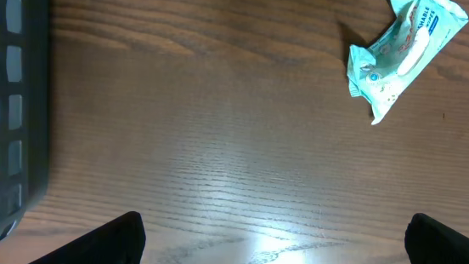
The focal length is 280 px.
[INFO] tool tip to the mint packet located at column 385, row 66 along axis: 16.9 cm.
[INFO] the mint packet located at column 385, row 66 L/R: Right.
